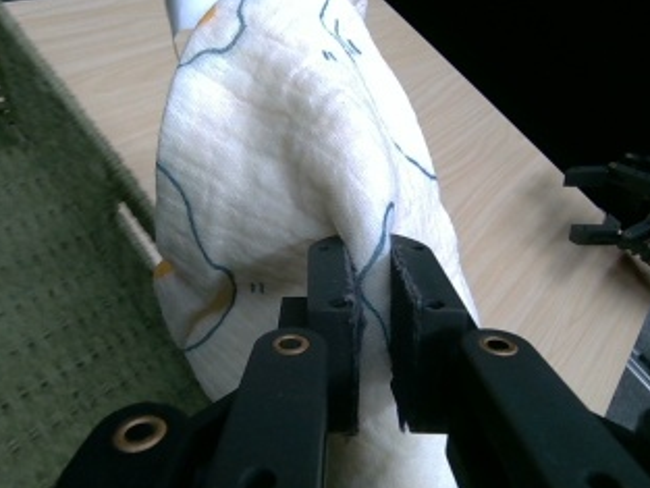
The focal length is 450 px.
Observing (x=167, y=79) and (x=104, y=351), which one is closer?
(x=104, y=351)

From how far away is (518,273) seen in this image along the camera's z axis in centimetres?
44.8

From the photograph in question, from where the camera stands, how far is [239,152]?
0.325ft

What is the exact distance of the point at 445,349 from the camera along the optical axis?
2.87 inches

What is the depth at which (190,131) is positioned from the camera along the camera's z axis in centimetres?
9.9

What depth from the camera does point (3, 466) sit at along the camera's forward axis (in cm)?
22.5

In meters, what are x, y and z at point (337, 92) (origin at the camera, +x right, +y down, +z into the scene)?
(0.003, -0.032, 0.094)

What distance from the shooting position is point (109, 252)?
28.0cm

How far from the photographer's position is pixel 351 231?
3.60 inches

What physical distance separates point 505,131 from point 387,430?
0.566 meters

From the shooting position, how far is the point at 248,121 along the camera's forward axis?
9.9cm

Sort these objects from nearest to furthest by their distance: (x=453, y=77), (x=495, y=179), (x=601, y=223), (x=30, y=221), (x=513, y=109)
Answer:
(x=30, y=221), (x=495, y=179), (x=601, y=223), (x=453, y=77), (x=513, y=109)

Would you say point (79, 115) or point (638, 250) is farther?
point (638, 250)

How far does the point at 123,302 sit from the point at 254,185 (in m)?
0.222

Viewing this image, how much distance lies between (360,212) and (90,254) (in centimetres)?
25.8

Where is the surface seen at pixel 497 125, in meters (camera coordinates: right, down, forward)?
(0.221, -0.152, 0.577)

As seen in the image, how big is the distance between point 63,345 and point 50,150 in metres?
0.119

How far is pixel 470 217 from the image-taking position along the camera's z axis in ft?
1.522

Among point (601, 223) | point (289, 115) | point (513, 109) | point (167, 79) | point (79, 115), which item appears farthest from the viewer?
point (513, 109)

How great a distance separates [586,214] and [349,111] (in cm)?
55.2

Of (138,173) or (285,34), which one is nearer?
(285,34)

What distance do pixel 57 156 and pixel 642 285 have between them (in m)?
0.592

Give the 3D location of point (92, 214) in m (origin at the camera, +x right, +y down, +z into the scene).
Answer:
(-0.140, -0.018, 0.272)
